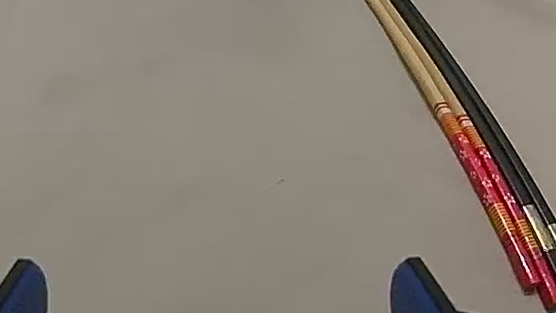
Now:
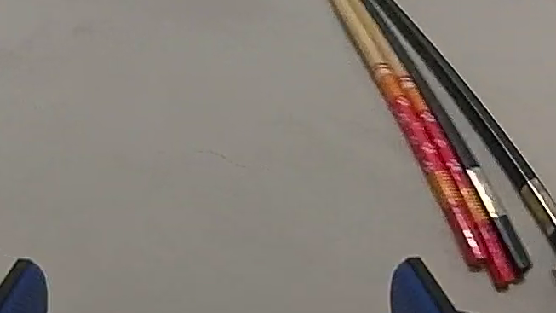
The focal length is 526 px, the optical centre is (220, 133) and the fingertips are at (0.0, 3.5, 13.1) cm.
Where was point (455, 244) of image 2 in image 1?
[511, 271]
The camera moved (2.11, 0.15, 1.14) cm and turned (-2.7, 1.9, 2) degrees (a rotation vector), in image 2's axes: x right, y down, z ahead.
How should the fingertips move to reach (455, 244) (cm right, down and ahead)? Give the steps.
Match in image 1: (511, 271)
Lens distortion: too large to triangulate
Depth ≈ 14.1 cm
Right of the camera ≈ 6.9 cm
Down from the camera ≈ 3.3 cm
Offset = (right, down, depth) - fingertips = (6.9, 3.3, 14.1) - (0.0, 3.5, 13.1) = (6.9, -0.2, 1.0) cm
Would closing now pinch that exact spot? no
